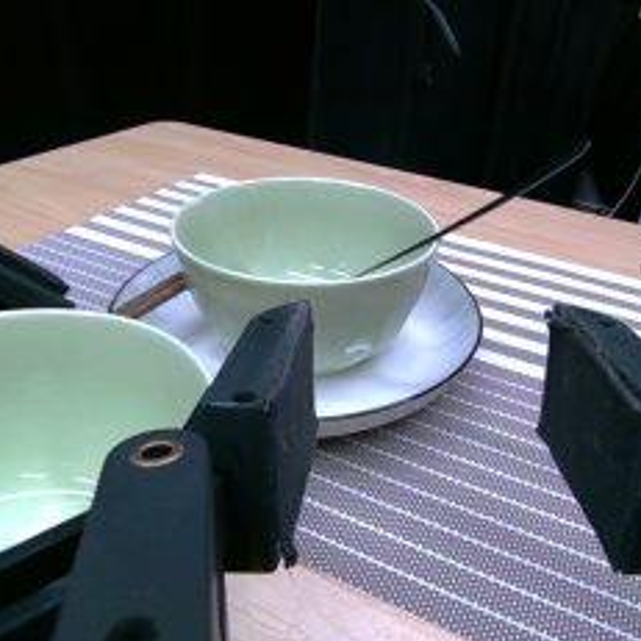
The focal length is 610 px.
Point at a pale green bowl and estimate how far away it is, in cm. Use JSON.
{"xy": [273, 240], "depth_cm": 33.0}
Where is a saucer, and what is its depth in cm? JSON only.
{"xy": [398, 381], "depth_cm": 29.0}
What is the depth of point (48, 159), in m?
0.541
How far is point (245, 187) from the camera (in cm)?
31.5
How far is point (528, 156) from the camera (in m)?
2.065
